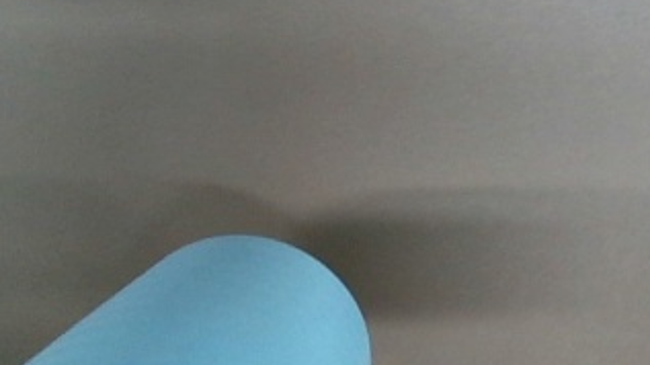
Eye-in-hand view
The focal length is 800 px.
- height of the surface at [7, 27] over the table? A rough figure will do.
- around 0 cm
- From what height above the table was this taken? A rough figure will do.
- around 22 cm
